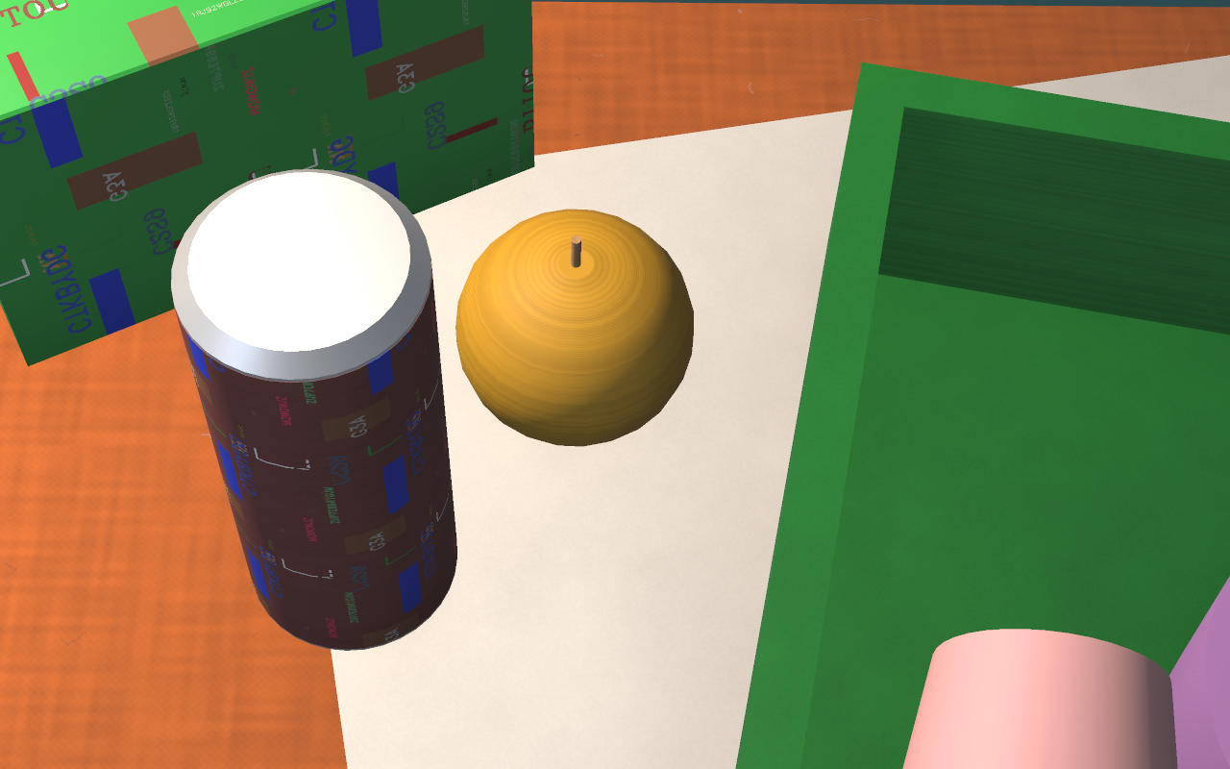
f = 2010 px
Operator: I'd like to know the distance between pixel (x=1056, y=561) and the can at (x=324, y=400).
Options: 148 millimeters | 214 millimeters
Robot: 214 millimeters
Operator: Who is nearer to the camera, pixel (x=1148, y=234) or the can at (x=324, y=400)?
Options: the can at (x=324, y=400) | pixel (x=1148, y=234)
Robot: the can at (x=324, y=400)
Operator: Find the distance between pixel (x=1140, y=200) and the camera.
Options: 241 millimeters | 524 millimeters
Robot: 524 millimeters
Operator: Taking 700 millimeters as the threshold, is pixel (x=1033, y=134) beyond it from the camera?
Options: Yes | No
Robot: No
